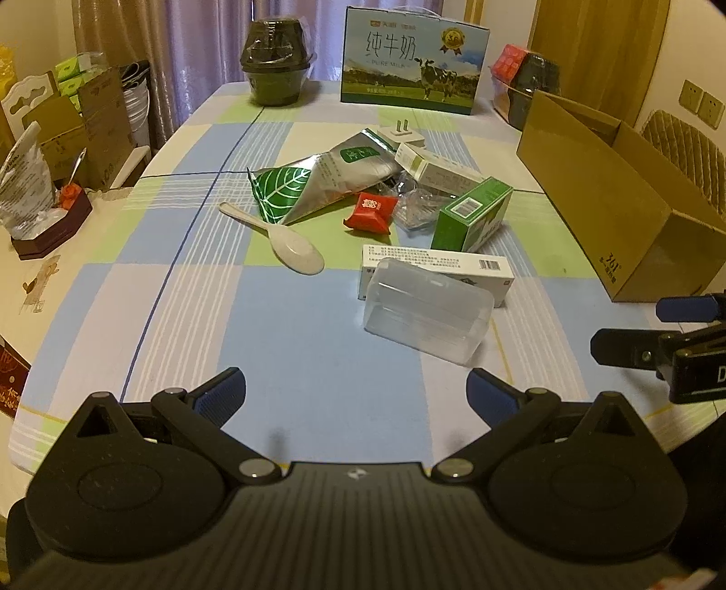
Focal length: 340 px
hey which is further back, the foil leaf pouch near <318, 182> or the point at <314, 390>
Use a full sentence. In this photo, of the foil leaf pouch near <318, 182> and the point at <314, 390>, the more distant one is the foil leaf pouch near <318, 182>.
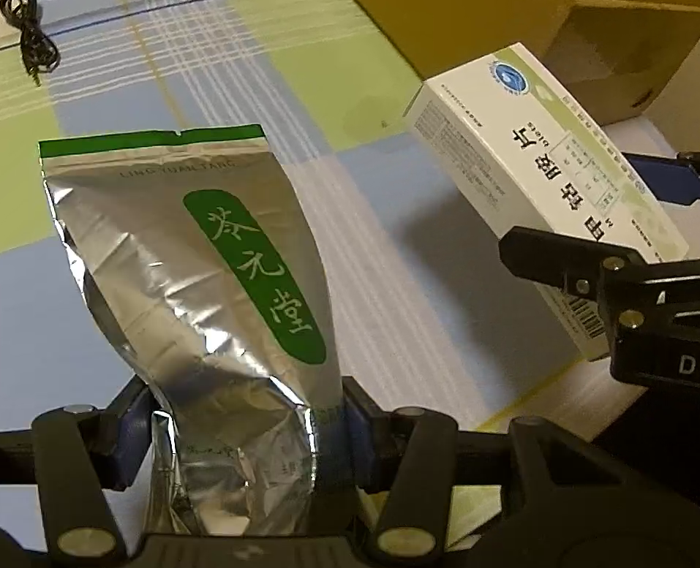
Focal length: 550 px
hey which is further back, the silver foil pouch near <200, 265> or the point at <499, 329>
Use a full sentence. In this photo, of the silver foil pouch near <200, 265> and the point at <499, 329>, the more distant one is the point at <499, 329>.
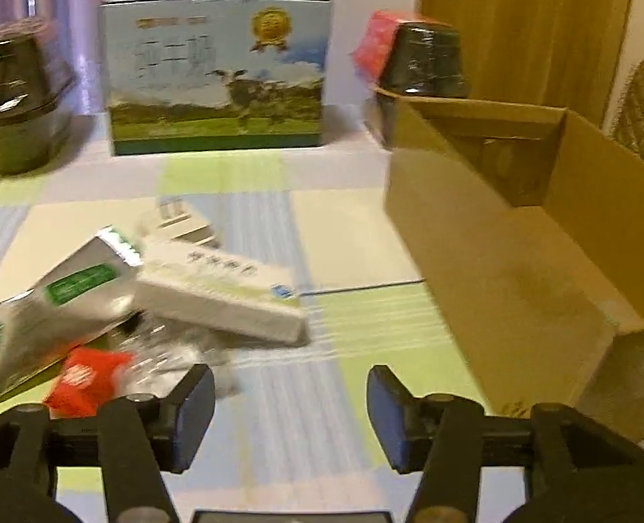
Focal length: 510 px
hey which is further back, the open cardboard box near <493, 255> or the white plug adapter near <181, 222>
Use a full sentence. In this photo, of the open cardboard box near <493, 255> and the white plug adapter near <181, 222>, the more distant one is the white plug adapter.
